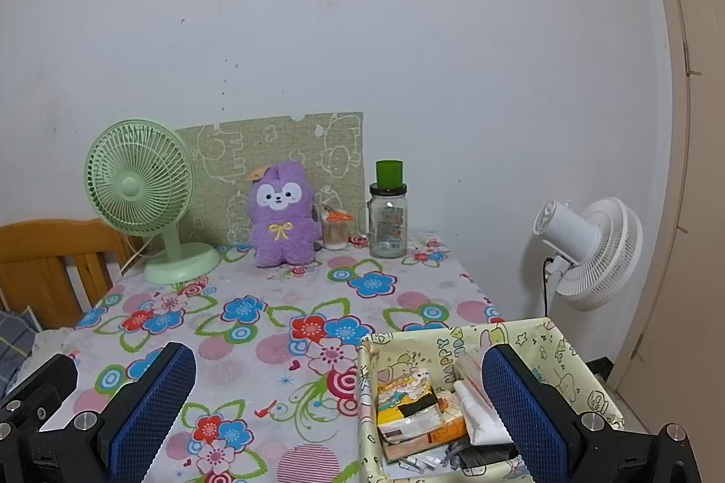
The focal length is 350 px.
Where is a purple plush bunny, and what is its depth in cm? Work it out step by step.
Location: (281, 215)
Edge pixels: (248, 216), (313, 211)
Size in the image = √((313 - 248)² + (216 - 211)²) = 65 px
Actual size ≈ 13.5 cm
Depth = focal length · actual size / size in the image = 350 · 13.5 / 65 = 72.7 cm
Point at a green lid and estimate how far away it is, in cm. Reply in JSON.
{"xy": [389, 174], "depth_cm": 63.4}
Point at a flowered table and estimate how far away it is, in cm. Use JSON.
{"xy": [239, 358], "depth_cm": 42.9}
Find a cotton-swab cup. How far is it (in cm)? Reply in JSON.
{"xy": [335, 231], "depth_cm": 72.7}
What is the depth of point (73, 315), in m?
0.826
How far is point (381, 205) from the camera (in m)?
0.656
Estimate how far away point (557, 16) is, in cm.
61.9
